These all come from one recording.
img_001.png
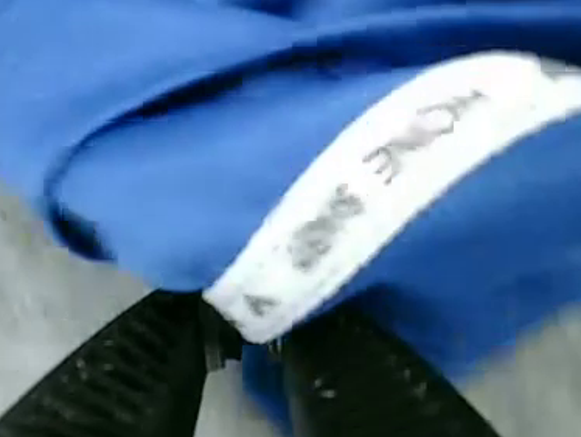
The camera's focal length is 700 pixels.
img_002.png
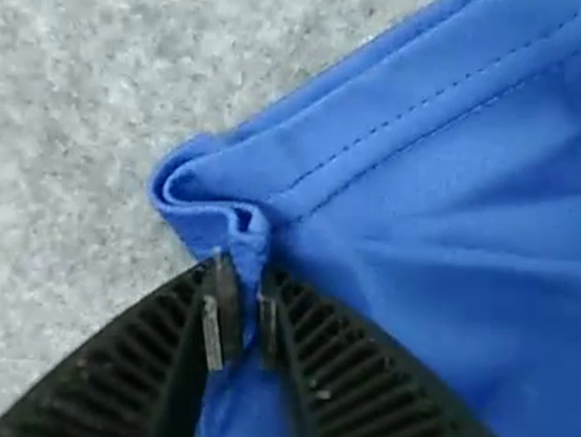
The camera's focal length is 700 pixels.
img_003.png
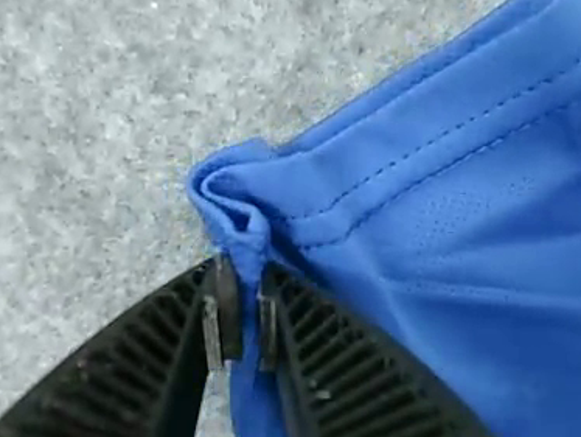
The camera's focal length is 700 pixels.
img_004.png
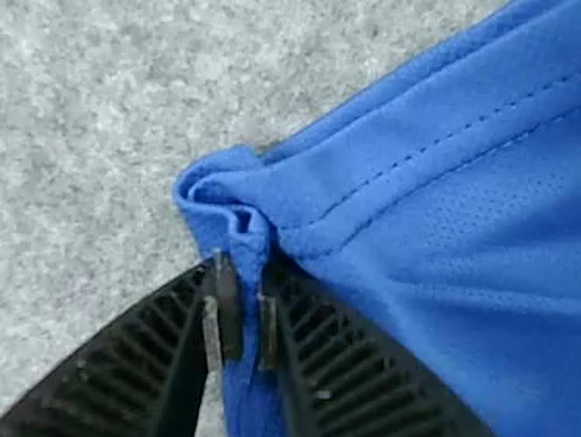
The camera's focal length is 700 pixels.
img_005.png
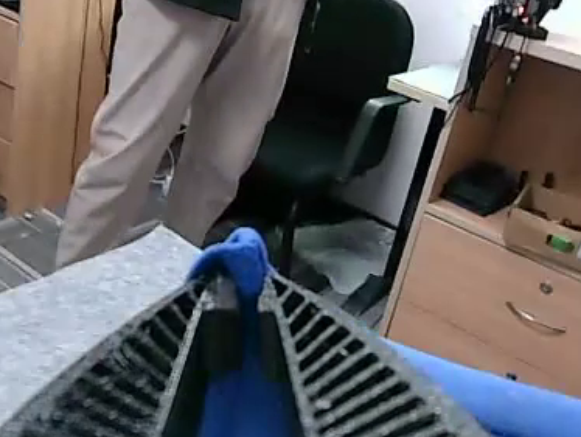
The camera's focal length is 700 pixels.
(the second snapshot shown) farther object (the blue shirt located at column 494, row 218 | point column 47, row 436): The blue shirt located at column 494, row 218
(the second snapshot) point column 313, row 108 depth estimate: 127mm
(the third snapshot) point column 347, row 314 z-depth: 110mm
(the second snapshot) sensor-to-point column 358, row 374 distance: 99mm
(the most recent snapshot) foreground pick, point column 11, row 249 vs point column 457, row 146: Point column 457, row 146
